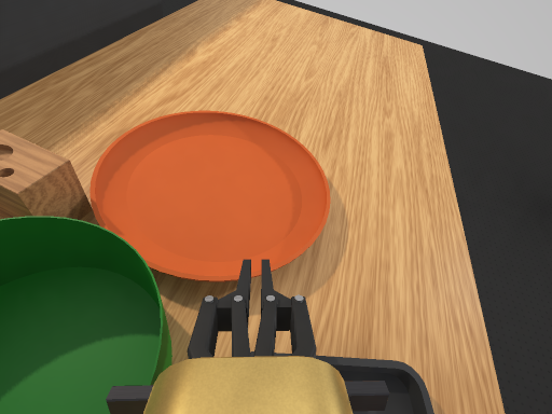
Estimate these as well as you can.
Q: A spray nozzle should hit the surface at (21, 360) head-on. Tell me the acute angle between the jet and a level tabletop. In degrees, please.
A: 90 degrees
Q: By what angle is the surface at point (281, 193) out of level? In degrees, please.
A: 0 degrees
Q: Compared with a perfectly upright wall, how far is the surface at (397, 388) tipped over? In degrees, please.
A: 90 degrees
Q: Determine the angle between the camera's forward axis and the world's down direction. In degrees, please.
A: 42 degrees
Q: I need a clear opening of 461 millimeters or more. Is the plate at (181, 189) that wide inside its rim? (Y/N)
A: N
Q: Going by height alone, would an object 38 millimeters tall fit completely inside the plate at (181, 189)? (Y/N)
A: N
